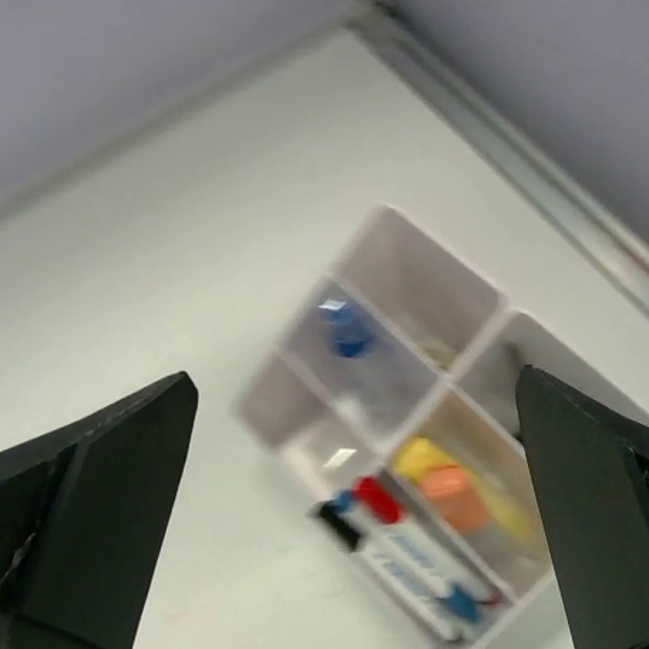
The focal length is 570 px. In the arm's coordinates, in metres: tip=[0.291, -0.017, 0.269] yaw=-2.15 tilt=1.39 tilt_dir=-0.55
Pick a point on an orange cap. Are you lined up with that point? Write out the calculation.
Orange cap: at (449, 488)
Spot straight below the gripper: (415, 499)
Offset right in the picture ~ 0.018 m
Offset up in the picture ~ 0.003 m
Picture right, in the arm's axes = (cos(yaw), sin(yaw)) = (cos(-2.15), sin(-2.15)) = (-0.547, -0.837)
Picture up, in the arm's axes = (-sin(yaw), cos(yaw)) = (0.837, -0.547)
Move = offset right * picture right + offset up * picture up = 0.018 * (-0.547, -0.837) + 0.003 * (0.837, -0.547) = (-0.007, -0.017) m
Target = tip + move = (0.291, -0.017) + (-0.007, -0.017) = (0.284, -0.034) m
Distance to move = sqrt((-0.007)**2 + (-0.017)**2) = 0.018 m
Lined up (within 0.02 m)? 0.018 < 0.02, so yes
